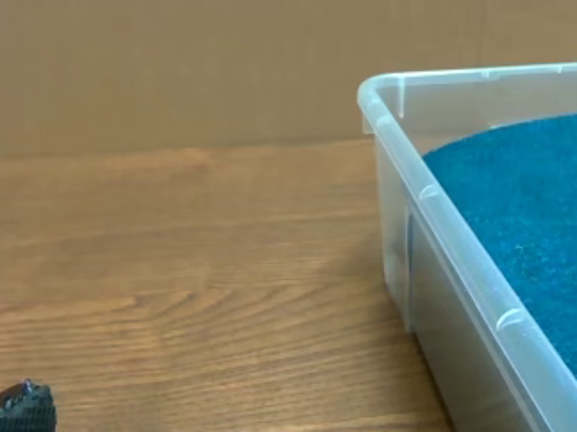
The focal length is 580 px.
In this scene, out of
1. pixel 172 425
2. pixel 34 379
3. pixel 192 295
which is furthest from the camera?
pixel 192 295

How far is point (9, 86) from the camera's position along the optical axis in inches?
23.56

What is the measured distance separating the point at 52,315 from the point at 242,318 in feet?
0.41

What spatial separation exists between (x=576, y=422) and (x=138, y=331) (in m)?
0.29

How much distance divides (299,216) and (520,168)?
23.0cm

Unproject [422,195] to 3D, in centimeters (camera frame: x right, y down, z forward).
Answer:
(5.6, -0.9, 23.8)

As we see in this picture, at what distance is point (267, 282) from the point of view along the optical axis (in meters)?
0.41

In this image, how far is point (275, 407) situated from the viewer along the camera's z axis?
0.31 meters

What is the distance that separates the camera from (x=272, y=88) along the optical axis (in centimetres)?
60.7

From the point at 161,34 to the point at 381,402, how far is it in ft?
1.39

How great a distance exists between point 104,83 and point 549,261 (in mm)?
497

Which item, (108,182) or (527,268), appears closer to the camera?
(527,268)

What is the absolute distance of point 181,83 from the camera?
1.972 feet

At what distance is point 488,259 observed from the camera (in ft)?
0.62

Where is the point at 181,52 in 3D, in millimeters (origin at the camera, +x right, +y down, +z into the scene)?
(-106, -163, 587)

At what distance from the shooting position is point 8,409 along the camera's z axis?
86 mm

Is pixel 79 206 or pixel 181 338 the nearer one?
pixel 181 338

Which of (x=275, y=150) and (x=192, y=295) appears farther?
(x=275, y=150)

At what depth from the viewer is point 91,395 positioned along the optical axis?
330 mm

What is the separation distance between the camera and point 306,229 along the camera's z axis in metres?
0.47

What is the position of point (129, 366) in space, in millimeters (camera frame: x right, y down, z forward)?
(-92, 88, 348)

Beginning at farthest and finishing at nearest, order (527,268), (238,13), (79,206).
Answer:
1. (238,13)
2. (79,206)
3. (527,268)

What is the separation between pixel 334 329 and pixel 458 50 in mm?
366
